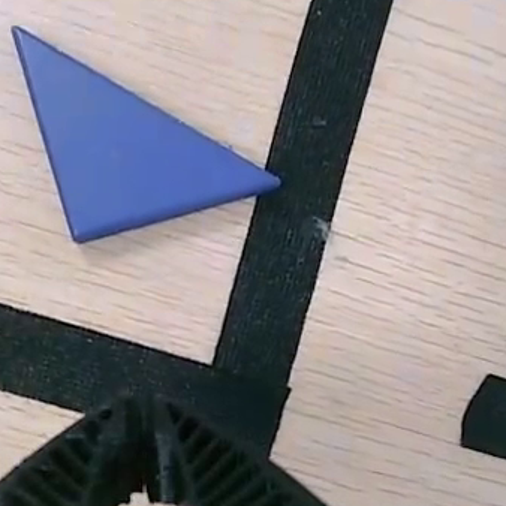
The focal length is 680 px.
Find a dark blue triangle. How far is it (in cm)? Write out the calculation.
Pixel: (123, 148)
Edge pixels: (71, 235), (148, 102)
Apparent size = sqrt((148 - 71)^2 + (235 - 102)^2) = 154 px
True size: about 3.3 cm
Distance from the camera = focal length * true size / apparent size = 680 * 3.3 / 154 = 14.6 cm
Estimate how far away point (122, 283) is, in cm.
15.5
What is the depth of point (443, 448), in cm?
16.3
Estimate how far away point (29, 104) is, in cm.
15.3
